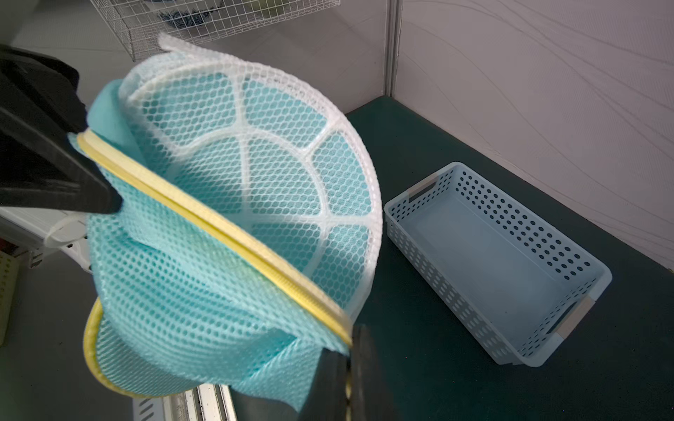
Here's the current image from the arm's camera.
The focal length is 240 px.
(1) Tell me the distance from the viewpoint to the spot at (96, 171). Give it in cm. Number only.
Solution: 12.1
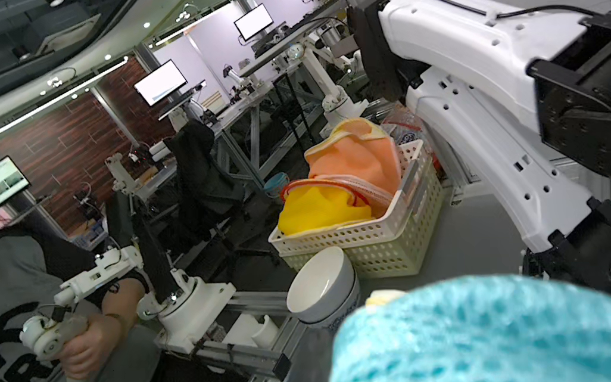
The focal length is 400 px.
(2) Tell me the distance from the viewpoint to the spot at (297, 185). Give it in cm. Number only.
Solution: 76.3
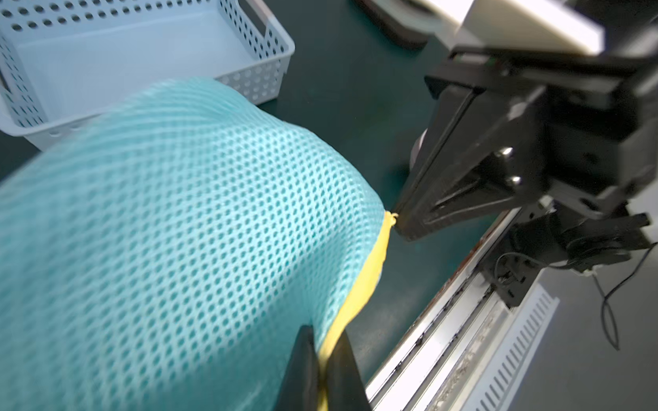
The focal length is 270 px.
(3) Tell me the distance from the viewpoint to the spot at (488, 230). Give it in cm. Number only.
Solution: 42.9
